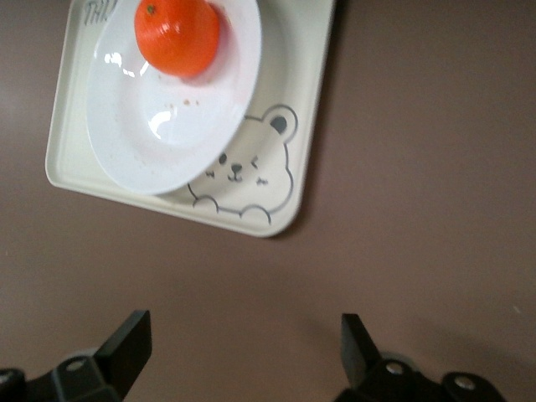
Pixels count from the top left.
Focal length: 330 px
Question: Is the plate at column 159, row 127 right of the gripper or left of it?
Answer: Left

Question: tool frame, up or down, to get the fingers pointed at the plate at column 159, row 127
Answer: Up

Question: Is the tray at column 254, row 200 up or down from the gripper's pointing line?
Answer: Up

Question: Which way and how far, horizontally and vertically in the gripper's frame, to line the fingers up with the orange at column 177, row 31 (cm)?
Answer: Left by 6.5 centimeters, up by 18.9 centimeters

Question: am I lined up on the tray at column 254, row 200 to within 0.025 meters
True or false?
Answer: False

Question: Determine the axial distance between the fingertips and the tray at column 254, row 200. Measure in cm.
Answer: 12.5 centimeters

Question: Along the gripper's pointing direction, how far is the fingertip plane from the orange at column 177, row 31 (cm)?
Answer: 12.9 centimeters

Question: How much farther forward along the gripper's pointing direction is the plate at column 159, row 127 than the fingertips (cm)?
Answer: 20.0 centimeters

